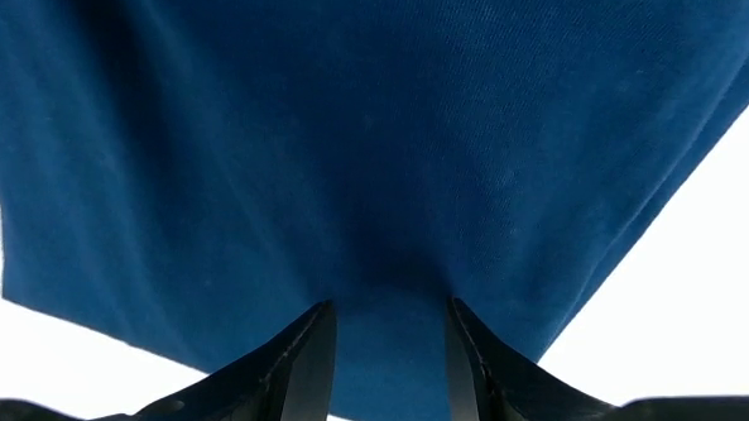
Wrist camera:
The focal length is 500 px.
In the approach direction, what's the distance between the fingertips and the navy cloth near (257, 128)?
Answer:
2.8 centimetres
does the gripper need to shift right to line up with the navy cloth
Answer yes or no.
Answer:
no
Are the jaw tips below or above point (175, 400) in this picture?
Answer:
above
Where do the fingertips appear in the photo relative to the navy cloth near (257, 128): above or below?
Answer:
below
